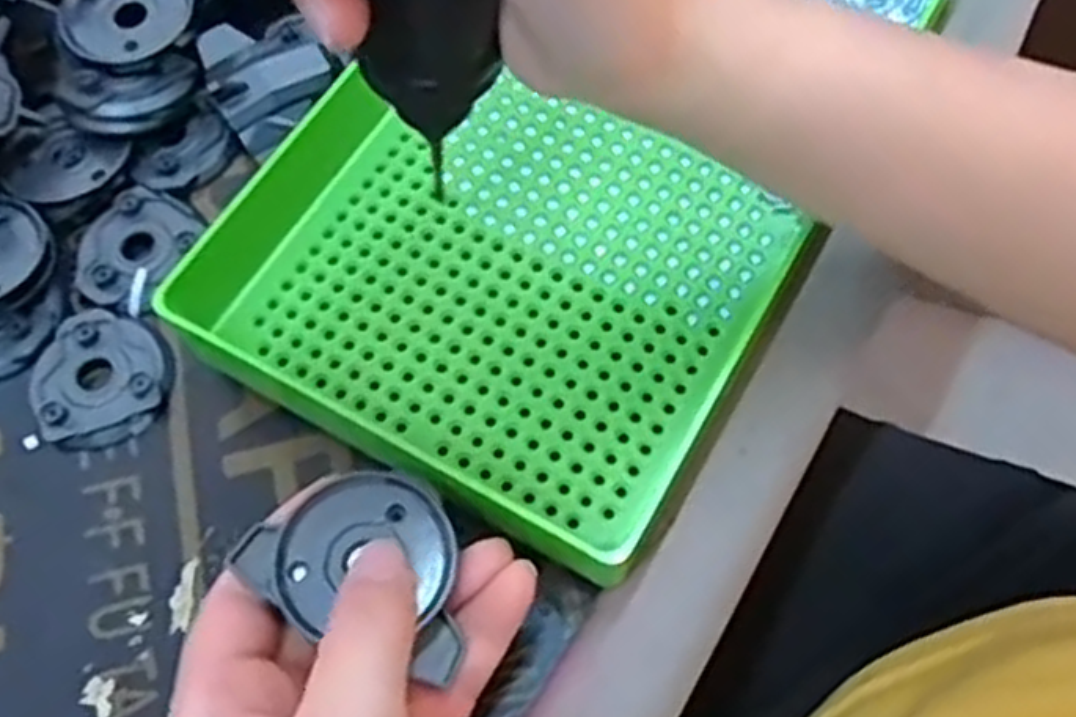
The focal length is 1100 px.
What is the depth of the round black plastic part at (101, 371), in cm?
32.8
